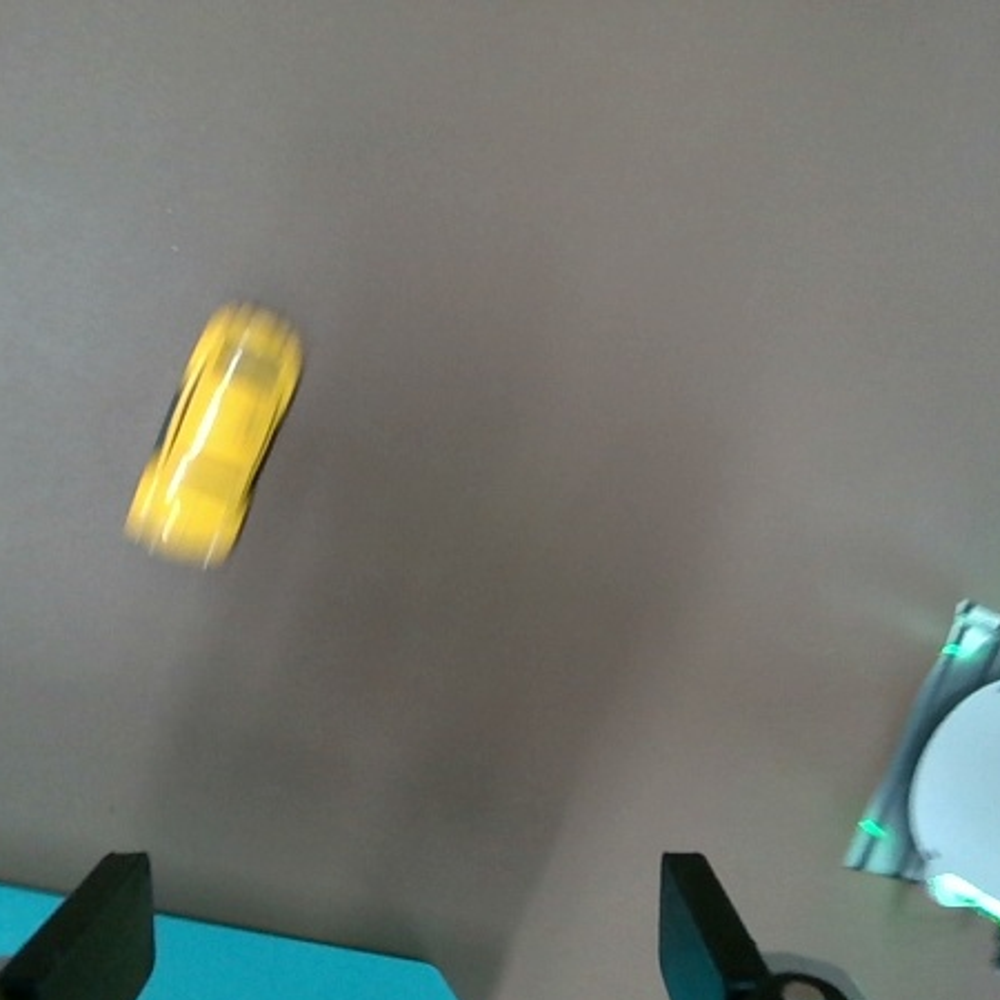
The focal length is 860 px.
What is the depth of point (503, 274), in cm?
42.5
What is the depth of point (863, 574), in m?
0.535
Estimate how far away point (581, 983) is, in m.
0.525
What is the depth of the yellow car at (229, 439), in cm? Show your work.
Actual size ≈ 4.4 cm
Endpoints: (169, 416), (265, 453)
Apparent size = √((265 - 169)² + (453 - 416)²) = 103 px
Depth = focal length · actual size / apparent size = 860 · 4.4 / 103 = 36.7 cm
